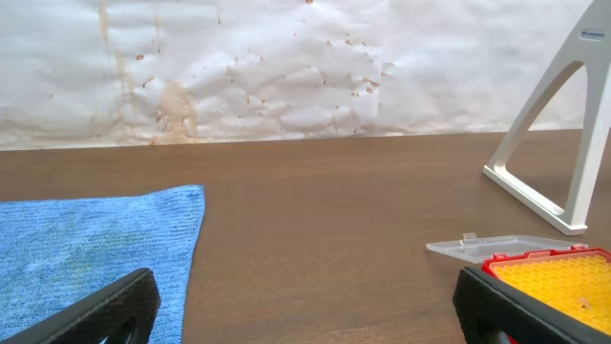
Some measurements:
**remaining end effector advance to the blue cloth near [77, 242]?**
19.0cm

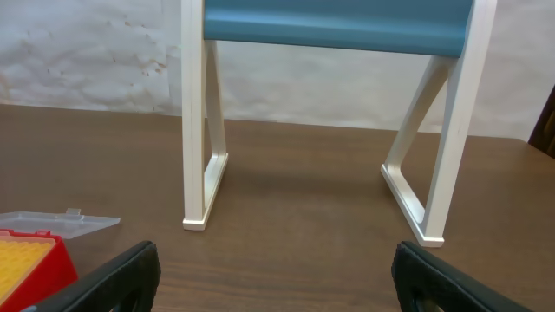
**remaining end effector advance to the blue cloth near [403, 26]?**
23.6cm

